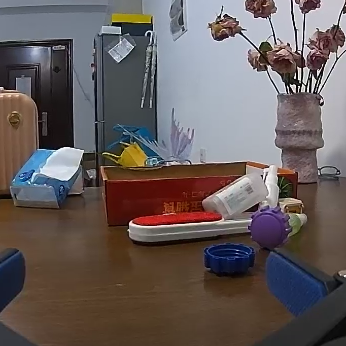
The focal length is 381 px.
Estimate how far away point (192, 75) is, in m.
2.52
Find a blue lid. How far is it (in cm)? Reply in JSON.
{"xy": [227, 259], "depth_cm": 36.1}
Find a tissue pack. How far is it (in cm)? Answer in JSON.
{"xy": [47, 177], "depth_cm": 69.2}
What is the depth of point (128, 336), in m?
0.26
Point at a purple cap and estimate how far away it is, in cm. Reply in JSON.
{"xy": [270, 226], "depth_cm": 42.8}
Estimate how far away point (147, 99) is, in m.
3.49
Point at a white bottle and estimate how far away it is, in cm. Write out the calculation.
Pixel: (237, 196)
Edges: (229, 184), (245, 211)
Span in the image = sqrt((245 - 229)^2 + (211 - 184)^2) = 31 px
Real span: about 4.5 cm
Distance from the camera = focal length * real span / span in the image = 381 * 4.5 / 31 = 55.3 cm
